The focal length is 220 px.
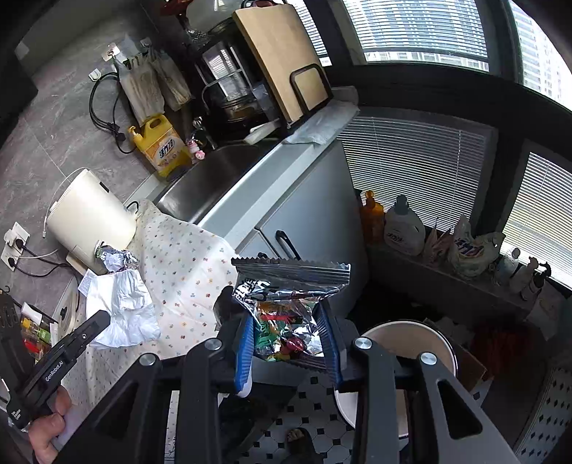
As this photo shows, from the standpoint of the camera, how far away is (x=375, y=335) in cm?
38.7

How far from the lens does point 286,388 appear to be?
2.569 ft

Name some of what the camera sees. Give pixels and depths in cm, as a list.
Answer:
- foil snack bag (289, 297): 10.9 cm
- round bin (413, 345): 39.9 cm

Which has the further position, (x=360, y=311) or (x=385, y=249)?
(x=360, y=311)

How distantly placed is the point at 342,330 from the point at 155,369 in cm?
7.5

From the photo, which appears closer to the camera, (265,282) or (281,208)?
(265,282)

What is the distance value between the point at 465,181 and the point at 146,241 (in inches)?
33.99

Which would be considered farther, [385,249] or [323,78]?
[385,249]

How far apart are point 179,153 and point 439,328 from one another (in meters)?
1.350

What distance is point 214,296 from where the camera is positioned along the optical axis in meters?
0.353

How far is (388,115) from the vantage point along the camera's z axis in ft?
1.701

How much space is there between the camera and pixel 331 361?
0.072 m

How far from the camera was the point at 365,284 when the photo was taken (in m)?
1.012

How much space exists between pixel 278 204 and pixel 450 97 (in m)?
0.499

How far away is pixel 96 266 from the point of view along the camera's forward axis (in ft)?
1.452

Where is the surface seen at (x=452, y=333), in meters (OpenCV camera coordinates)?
(0.807, 0.476, 0.774)

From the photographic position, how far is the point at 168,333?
302 mm

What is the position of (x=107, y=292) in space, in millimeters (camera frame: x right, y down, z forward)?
(-180, 58, 166)
